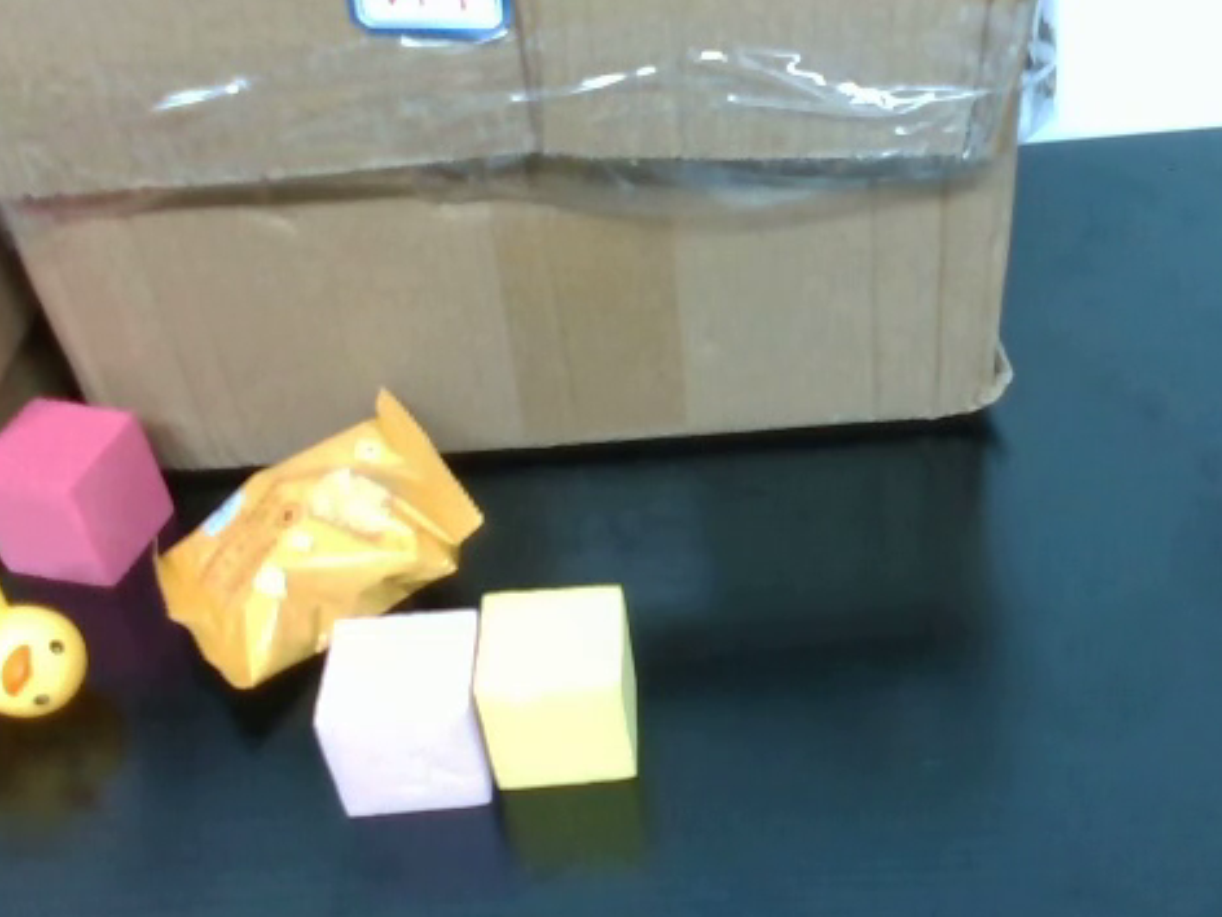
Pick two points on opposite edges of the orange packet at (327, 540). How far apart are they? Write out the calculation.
True size ≈ 8.3 cm
Endpoints: (189, 632), (444, 464)
Apparent size = √((444 - 189)² + (632 - 464)²) = 305 px
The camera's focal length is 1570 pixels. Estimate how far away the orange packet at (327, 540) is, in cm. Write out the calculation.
Depth = focal length · true size / apparent size = 1570 · 8.3 / 305 = 42.7 cm
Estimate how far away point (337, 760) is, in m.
0.38
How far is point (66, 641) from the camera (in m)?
0.41
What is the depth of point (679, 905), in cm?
36.9
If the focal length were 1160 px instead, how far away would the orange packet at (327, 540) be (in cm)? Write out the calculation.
Depth = focal length · true size / apparent size = 1160 · 8.3 / 305 = 31.6 cm
